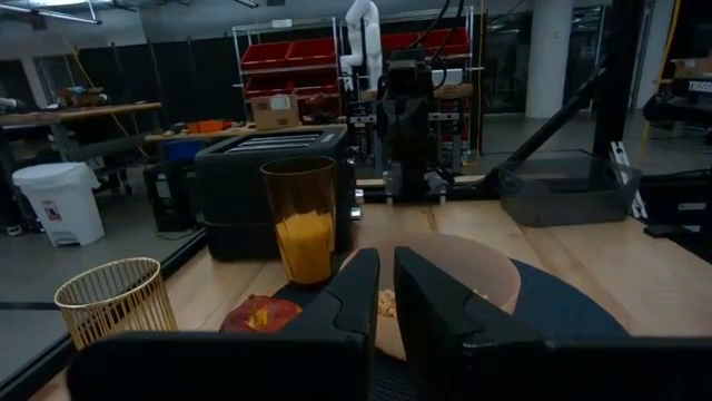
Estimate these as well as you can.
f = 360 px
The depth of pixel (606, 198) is 0.61 m.
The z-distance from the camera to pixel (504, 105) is 5.38 m.
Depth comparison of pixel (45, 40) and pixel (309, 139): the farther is pixel (45, 40).
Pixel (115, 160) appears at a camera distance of 3.73 m.
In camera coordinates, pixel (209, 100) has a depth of 4.65 m.
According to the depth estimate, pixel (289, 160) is 0.47 m from the camera.
